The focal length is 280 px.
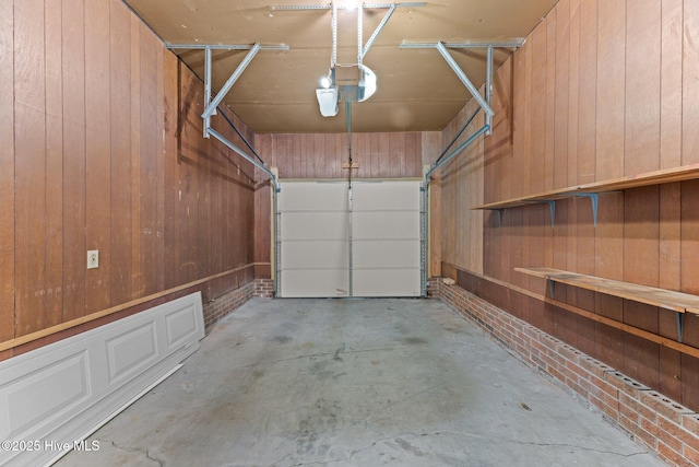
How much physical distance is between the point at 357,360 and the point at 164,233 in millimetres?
2106

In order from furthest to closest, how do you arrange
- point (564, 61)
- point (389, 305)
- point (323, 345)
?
point (389, 305) → point (323, 345) → point (564, 61)

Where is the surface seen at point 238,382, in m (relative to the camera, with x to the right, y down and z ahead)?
(-0.87, 1.16, 2.22)

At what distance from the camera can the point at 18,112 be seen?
1.42 m

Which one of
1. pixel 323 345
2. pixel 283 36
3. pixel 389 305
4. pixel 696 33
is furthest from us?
pixel 389 305

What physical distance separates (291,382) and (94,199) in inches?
73.6

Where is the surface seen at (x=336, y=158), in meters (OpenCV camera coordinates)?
(-0.22, -1.33, 5.00)

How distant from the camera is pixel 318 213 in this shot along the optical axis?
196 inches

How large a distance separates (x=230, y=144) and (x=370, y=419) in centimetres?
295

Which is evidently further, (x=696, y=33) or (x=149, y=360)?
(x=149, y=360)

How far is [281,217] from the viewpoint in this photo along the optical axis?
4.98 metres

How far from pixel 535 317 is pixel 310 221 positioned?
355 cm

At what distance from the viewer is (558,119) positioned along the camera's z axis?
2100 mm

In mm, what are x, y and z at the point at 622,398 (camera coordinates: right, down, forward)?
(1539, 932, 1606)

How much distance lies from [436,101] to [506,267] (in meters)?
2.29

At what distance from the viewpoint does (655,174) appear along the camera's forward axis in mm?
1173

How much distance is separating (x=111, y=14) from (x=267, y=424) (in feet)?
9.61

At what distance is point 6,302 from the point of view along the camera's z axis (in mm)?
1384

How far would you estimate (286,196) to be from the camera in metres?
4.98

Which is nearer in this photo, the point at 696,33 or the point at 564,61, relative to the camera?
the point at 696,33

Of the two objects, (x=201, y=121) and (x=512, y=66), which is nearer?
(x=512, y=66)

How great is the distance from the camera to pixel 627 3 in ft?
5.20

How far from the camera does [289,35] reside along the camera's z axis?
2.43 metres
